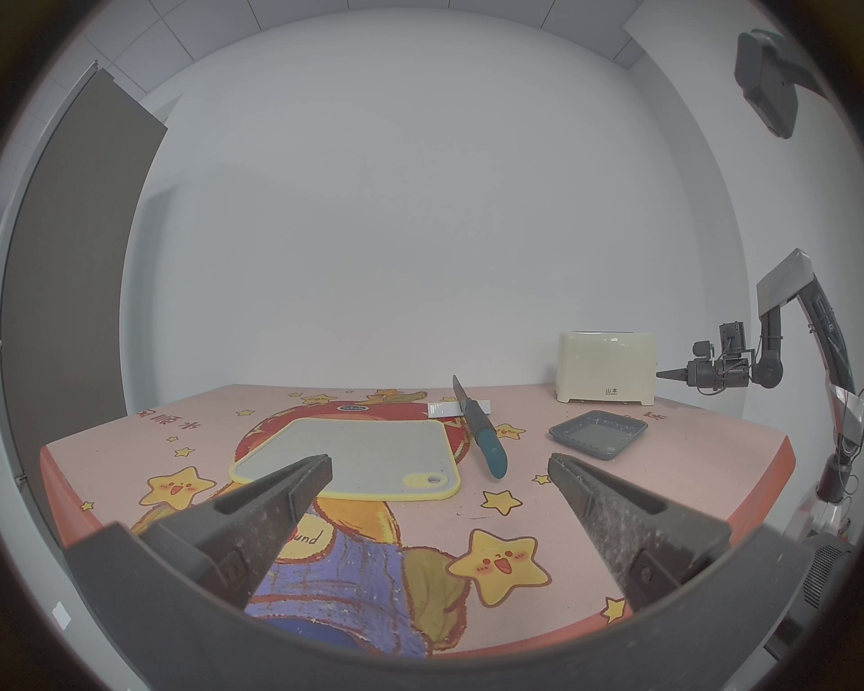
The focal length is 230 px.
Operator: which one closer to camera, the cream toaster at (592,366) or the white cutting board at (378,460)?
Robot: The white cutting board
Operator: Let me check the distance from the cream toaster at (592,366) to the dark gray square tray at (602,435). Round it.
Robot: Approximately 20 centimeters
